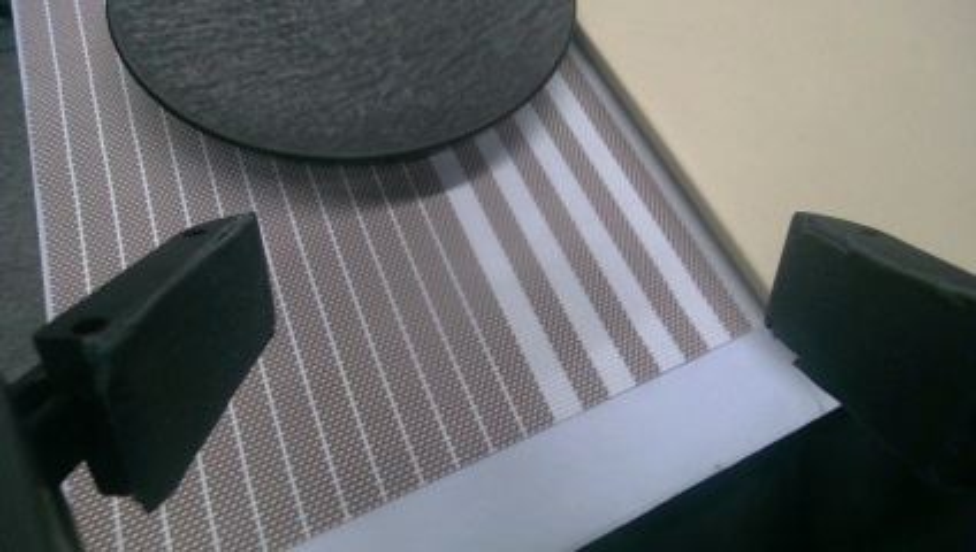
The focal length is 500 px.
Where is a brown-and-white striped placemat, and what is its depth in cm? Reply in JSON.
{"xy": [502, 274], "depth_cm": 19.8}
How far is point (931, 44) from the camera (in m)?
0.275
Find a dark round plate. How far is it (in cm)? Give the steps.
Pixel: (328, 79)
Opposite edges: (136, 79), (546, 79)
Apparent size = 546 - 136 = 410 px
Actual size: about 16.4 cm
Distance from the camera = focal length * actual size / apparent size = 500 * 16.4 / 410 = 20.0 cm
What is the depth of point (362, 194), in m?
0.207
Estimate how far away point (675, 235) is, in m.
0.213
